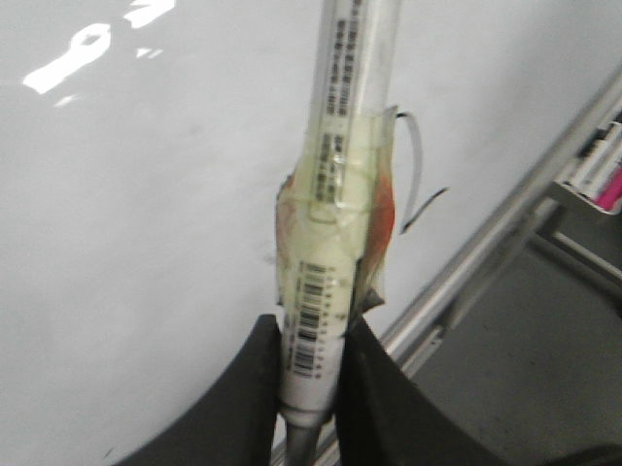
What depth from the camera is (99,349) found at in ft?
0.627

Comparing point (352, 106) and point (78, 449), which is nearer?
point (352, 106)

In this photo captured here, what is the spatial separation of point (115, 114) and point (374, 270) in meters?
0.123

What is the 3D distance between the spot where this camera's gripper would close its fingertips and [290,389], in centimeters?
2.0

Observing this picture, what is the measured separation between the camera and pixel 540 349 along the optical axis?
3.553 feet

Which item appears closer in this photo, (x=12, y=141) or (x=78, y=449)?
(x=12, y=141)

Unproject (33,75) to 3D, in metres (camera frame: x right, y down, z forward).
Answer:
(-0.093, -0.046, 0.162)

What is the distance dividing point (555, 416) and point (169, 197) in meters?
1.083

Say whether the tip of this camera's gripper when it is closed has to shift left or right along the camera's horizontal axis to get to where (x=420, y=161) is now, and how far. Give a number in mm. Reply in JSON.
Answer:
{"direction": "right", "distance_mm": 60}

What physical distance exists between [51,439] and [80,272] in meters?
0.068

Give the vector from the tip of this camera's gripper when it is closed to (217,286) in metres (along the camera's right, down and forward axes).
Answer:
(-0.041, 0.000, 0.097)

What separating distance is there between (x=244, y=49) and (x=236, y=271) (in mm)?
96

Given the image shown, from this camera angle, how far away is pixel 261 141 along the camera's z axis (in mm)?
211

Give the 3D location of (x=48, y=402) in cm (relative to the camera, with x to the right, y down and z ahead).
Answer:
(-10.1, 7.2, 18.5)

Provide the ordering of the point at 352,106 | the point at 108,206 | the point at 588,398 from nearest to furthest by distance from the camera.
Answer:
1. the point at 352,106
2. the point at 108,206
3. the point at 588,398

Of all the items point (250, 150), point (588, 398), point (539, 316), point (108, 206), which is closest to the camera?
point (108, 206)

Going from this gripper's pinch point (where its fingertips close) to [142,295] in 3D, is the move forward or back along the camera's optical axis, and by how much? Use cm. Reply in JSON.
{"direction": "forward", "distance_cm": 8.0}

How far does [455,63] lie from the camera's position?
26.2cm

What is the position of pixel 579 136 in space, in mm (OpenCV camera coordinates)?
(185, -53, 334)

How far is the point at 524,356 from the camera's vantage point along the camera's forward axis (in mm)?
1078

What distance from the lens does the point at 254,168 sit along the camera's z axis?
8.31 inches

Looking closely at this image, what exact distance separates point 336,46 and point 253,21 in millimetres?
128

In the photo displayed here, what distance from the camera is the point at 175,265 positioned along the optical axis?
0.201 m

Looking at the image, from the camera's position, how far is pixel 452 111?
267 mm

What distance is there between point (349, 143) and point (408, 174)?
7.09 inches

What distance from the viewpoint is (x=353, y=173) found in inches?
3.43

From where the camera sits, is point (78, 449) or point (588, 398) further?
point (588, 398)
